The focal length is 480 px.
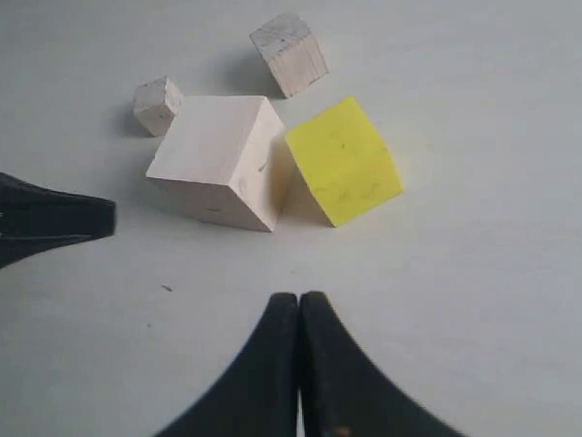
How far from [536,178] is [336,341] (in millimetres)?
298

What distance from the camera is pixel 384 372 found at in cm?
31.8

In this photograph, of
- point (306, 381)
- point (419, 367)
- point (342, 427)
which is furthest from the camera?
point (419, 367)

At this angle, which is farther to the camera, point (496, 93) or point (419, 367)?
point (496, 93)

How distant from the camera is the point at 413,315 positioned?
1.073 ft

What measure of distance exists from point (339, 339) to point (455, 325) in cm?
24.6

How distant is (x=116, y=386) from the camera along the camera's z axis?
39.5 centimetres

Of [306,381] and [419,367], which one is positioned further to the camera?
[419,367]

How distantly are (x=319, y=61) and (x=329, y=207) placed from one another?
168mm

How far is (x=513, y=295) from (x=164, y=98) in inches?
14.00

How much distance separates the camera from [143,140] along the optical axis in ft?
1.709

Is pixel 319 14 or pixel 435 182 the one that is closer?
pixel 435 182

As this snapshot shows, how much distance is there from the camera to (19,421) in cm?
41.7

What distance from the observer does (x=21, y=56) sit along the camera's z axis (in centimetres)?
72.1

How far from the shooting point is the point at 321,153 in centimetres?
34.1

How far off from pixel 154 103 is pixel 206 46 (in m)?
0.121

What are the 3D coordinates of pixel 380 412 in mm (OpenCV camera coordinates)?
(13, 27, 70)

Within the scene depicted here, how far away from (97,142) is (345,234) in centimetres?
33.3

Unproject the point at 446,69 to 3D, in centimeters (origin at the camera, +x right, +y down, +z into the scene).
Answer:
(13.5, -12.9, 41.0)

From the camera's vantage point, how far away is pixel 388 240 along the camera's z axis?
0.358 m

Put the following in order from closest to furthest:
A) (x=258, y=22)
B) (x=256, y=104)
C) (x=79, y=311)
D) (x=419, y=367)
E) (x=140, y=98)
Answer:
(x=419, y=367) < (x=256, y=104) < (x=79, y=311) < (x=140, y=98) < (x=258, y=22)

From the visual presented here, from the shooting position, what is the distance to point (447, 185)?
0.360m

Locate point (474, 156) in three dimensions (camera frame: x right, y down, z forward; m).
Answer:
(0.139, -0.047, 0.363)
